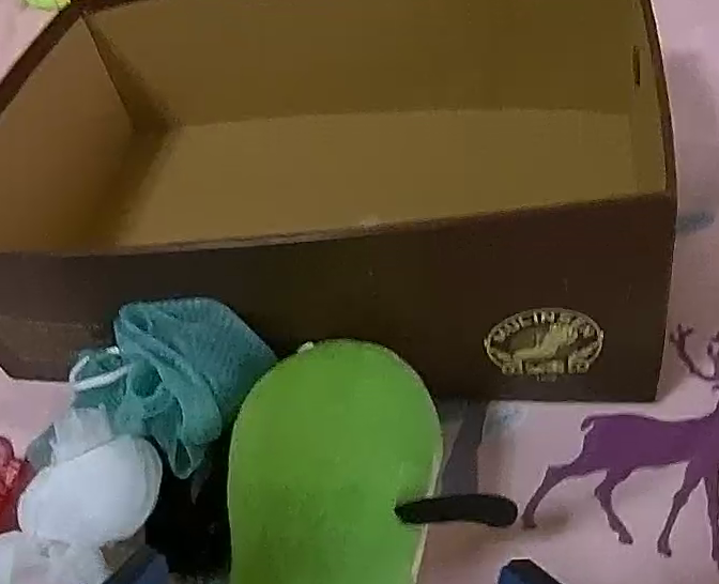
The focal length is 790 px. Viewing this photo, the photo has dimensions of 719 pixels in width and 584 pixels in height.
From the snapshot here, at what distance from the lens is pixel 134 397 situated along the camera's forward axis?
0.269 metres

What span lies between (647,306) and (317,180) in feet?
0.757

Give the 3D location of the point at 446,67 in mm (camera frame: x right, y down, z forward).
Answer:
(50, -130, 448)

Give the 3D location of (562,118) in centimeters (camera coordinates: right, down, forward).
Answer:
(11.7, -10.2, 44.6)

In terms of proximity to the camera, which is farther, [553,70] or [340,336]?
[553,70]

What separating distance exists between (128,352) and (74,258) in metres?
0.041

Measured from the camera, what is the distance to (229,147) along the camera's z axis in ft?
1.600

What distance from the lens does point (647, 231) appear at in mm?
243

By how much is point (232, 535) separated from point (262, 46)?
0.993 ft

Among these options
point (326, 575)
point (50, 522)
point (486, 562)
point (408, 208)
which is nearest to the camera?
point (326, 575)

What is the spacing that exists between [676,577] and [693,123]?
0.881 ft

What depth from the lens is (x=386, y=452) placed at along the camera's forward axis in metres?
0.251

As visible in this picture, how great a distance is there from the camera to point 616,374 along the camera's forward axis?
0.987 feet

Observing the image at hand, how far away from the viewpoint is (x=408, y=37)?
438 millimetres

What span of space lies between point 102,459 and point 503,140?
0.946 feet

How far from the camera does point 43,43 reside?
1.379ft

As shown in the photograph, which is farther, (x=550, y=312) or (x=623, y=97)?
(x=623, y=97)

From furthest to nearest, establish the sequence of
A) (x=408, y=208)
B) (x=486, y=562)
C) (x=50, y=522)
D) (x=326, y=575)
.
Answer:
1. (x=408, y=208)
2. (x=486, y=562)
3. (x=50, y=522)
4. (x=326, y=575)

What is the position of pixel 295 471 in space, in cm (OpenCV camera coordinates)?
(-2.0, 5.7, 24.9)

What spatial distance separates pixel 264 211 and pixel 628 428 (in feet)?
0.762

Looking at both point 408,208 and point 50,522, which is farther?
point 408,208

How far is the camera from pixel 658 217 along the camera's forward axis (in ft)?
0.784

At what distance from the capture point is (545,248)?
25.2 centimetres
